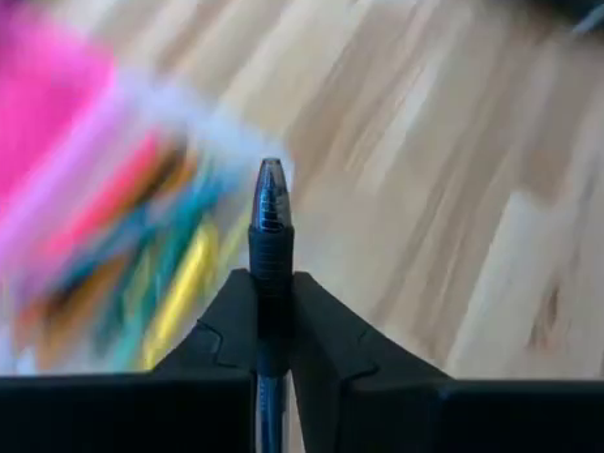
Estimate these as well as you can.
<question>Which horizontal and vertical shift centers the end effector on the dark pen?
1) 0.1 inches left, then 0.8 inches up
2) 0.1 inches left, then 0.8 inches down</question>
<answer>1</answer>
